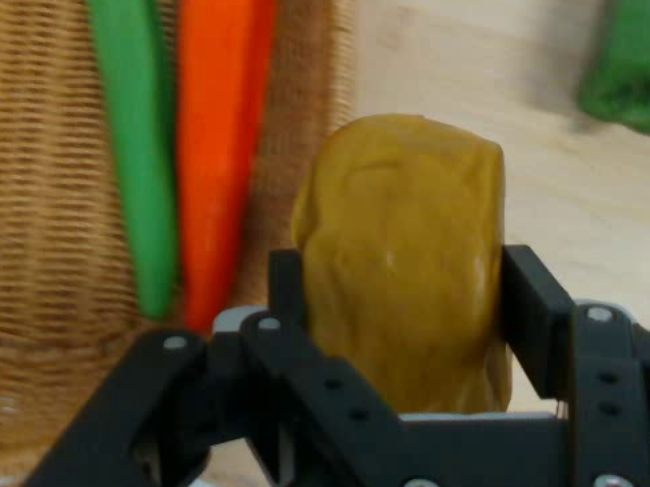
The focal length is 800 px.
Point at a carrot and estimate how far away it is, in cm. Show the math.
Pixel: (230, 3)
Edge pixels: (177, 131), (258, 139)
Apparent span = √((258 - 177)² + (139 - 131)²) = 81 px
Physical span ≈ 3.5 cm
Depth = focal length × physical span / apparent span = 800 × 3.5 / 81 = 34.6 cm
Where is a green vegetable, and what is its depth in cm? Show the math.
Pixel: (134, 64)
Edge pixels: (105, 99), (172, 88)
Apparent span = √((172 - 105)² + (99 - 88)²) = 68 px
Physical span ≈ 2.9 cm
Depth = focal length × physical span / apparent span = 800 × 2.9 / 68 = 34.1 cm
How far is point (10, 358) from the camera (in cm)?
34.8
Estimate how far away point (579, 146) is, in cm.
36.8
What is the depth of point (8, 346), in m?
0.350
